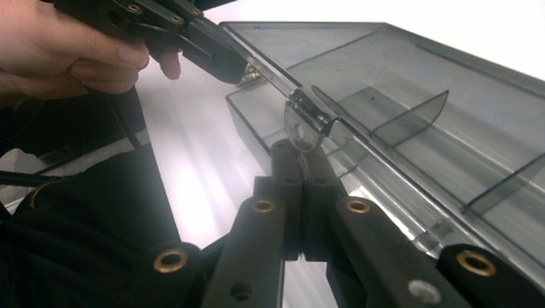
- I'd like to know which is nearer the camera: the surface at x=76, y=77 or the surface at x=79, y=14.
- the surface at x=79, y=14
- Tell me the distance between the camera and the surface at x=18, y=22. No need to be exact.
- 166 mm
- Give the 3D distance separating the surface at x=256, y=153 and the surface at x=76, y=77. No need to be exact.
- 143 mm
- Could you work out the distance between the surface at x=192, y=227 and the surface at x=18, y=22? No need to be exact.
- 160 mm
